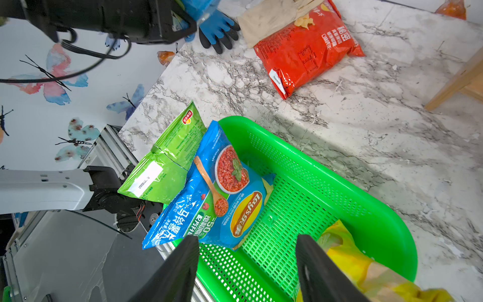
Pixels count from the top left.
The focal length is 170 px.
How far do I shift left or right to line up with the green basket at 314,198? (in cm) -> 14.6 cm to the right, approximately.
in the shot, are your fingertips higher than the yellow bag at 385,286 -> Yes.
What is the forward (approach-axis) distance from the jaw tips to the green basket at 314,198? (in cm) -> About 20.8 cm along the axis.
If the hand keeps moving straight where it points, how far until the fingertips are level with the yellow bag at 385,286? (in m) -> 0.028 m or so.
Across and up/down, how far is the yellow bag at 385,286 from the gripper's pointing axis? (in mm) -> The in-plane displacement from the gripper axis to the yellow bag at 385,286 amounts to 135 mm to the right and 93 mm down.
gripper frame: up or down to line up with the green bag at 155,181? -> In the gripper's frame, the vertical direction toward the green bag at 155,181 is down.
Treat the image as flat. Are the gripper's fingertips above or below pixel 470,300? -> In the image, the gripper's fingertips are above pixel 470,300.
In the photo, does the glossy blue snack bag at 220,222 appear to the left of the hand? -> yes
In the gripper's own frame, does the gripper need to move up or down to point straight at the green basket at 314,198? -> In the gripper's frame, pointing straight at the green basket at 314,198 requires the gripper to move down.
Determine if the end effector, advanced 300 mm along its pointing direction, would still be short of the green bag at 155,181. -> no
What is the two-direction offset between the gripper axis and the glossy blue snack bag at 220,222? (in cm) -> Go 3.4 cm to the left and 10.9 cm down.
